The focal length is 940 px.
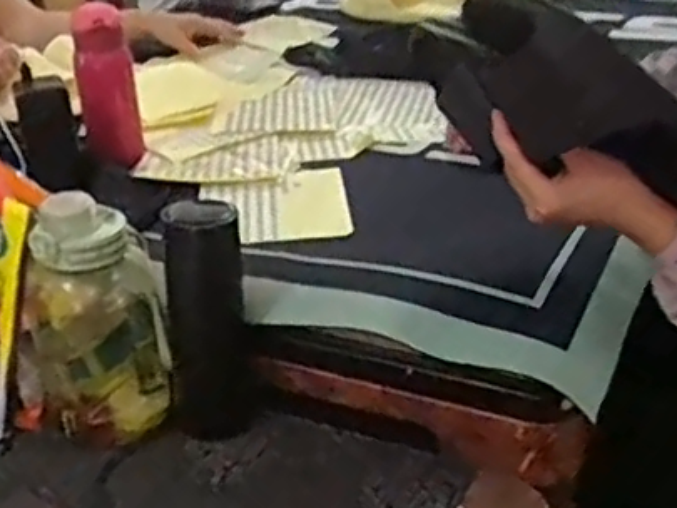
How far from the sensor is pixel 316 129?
1193mm

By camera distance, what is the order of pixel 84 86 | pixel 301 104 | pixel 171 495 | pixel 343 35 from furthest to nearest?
pixel 343 35, pixel 301 104, pixel 84 86, pixel 171 495

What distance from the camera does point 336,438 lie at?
81.9cm

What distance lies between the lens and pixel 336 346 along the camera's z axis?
79.2 centimetres

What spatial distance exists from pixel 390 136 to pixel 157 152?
28.3 cm

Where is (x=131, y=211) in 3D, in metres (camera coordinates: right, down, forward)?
(-0.231, -0.047, 1.046)

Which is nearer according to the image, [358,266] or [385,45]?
[358,266]

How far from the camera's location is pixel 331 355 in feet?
2.626

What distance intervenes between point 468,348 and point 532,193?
133mm

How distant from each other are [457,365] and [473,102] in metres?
0.219

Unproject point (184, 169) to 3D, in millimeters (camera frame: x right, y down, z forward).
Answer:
(-176, -97, 1075)

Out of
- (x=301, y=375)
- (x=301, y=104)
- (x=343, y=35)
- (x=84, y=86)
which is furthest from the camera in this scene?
(x=343, y=35)

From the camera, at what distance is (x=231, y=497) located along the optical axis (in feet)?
2.477

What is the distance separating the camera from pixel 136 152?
3.684 feet

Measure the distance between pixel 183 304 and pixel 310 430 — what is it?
15.8cm

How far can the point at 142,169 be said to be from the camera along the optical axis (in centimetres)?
110.3

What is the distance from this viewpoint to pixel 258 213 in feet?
3.293

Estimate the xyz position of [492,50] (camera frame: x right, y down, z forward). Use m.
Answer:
(0.119, -0.158, 0.729)

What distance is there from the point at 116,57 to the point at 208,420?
17.37 inches

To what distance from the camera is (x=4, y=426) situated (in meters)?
0.829

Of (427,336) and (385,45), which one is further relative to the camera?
(385,45)

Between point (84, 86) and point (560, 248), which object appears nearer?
point (560, 248)

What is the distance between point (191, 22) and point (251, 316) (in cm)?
80.9
